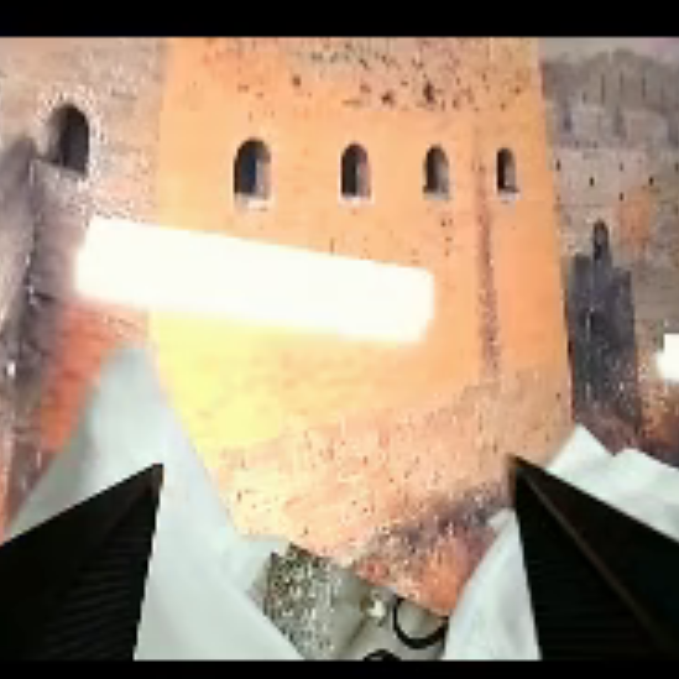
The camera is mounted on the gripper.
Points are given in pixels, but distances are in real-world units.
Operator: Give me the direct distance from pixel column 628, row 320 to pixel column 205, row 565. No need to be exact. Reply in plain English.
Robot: It's about 32 cm.
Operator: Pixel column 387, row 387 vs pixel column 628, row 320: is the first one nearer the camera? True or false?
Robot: True.
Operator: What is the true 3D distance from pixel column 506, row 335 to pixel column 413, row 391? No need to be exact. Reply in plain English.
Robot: ~7 cm
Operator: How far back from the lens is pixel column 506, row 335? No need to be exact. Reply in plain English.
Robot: Roughly 53 cm.
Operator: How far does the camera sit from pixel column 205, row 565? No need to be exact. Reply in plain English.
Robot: I'd estimate 42 cm.
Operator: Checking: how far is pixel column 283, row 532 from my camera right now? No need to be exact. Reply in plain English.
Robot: That's 44 cm.
